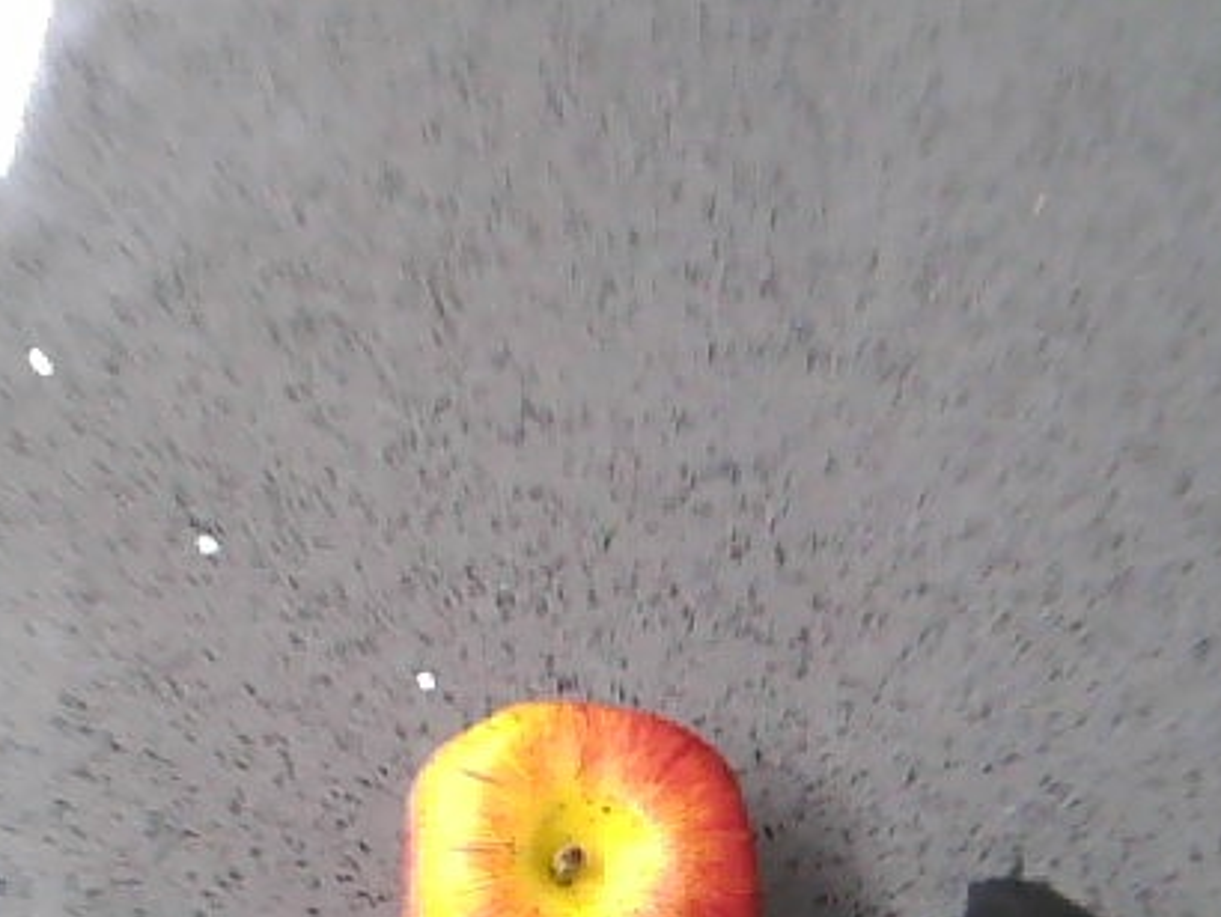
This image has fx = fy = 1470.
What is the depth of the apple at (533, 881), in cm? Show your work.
Actual span ≈ 6.4 cm
Edge pixels: (405, 876), (762, 892)
Span in pixels = √((762 - 405)² + (892 - 876)²) = 357 px
Distance = focal length × actual span / span in pixels = 1470 × 6.4 / 357 = 26.4 cm
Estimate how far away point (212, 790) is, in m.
0.336
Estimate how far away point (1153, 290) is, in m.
0.379
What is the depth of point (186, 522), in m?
0.361
